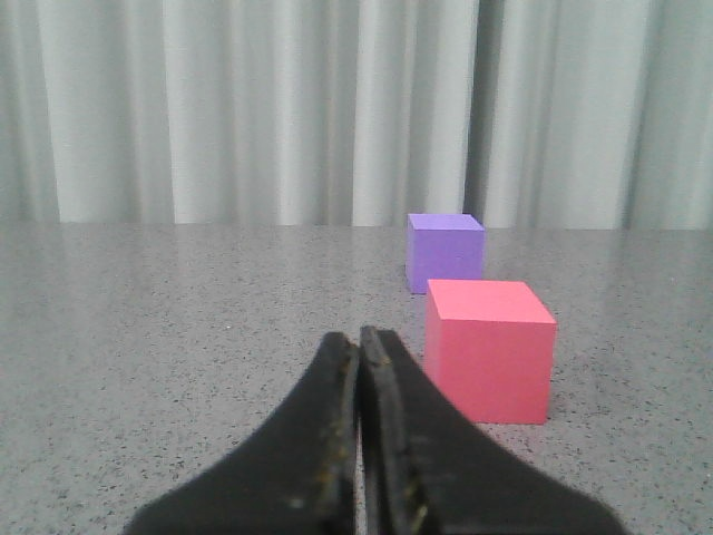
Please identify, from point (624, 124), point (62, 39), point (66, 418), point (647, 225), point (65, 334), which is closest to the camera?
point (66, 418)

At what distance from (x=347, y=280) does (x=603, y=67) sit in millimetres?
435

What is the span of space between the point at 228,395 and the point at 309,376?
0.775 ft

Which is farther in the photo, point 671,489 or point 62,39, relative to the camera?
point 62,39

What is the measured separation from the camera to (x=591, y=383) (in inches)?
13.35

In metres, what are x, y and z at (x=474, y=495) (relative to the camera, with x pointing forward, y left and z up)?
(0.061, -0.013, -0.028)

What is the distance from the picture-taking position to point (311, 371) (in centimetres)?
10.2

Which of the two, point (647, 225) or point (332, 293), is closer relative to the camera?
point (332, 293)

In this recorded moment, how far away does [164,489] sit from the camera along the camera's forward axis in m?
0.254

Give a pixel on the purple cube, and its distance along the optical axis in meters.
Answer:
(445, 252), 0.471 meters

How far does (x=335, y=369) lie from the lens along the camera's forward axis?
0.329ft

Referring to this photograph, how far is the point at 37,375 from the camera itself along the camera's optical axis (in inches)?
13.28

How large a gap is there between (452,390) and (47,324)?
30.3cm

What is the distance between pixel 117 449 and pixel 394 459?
24.0 cm

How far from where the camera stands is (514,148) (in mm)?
700

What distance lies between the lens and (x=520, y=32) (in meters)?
0.656

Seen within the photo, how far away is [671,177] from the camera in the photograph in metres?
0.728

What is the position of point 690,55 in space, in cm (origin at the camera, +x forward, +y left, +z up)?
(68.1, -41.1, 23.2)

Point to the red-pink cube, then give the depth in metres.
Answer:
(489, 349), 0.285 metres
